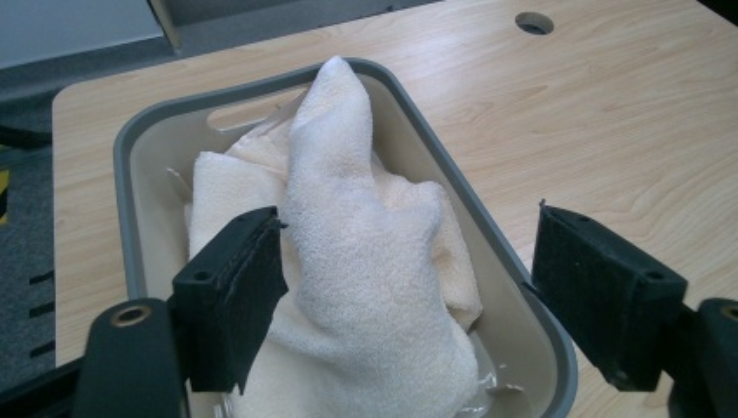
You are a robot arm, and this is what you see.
Tell me how far into the scene the spot at (716,173) sits, measured from the camera. (in centimeters) Just the number. -> 36.0
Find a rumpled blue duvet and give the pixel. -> No rumpled blue duvet visible
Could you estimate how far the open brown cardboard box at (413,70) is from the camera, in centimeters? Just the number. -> Not in the image
How far are the spot at (603,218) and the towel at (366,262) from each other, in centimeters? Just the number. -> 25.8
